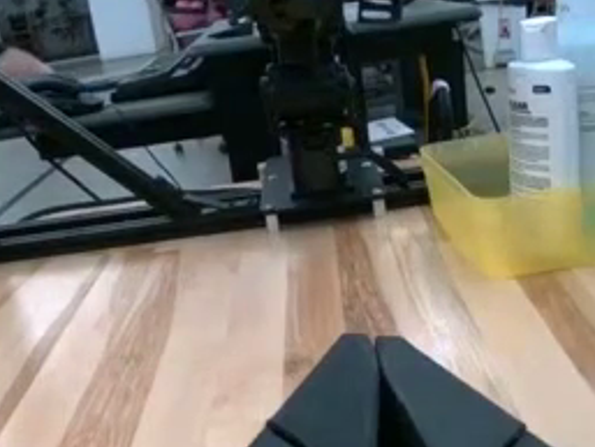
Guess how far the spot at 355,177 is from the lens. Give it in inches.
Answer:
From the lens, the spot at 355,177 is about 30.9 in away.
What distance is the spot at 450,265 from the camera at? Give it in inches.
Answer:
In this image, the depth of the spot at 450,265 is roughly 24.1 in.
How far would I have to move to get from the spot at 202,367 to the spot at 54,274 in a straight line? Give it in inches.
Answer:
Measured point to point, the spot at 202,367 and the spot at 54,274 are 10.8 in apart.
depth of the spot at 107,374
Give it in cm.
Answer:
The spot at 107,374 lies at roughly 52.0 cm from the camera.
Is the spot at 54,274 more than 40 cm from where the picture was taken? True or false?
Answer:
True
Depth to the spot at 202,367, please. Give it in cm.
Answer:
The spot at 202,367 has a depth from the camera of 51.2 cm.
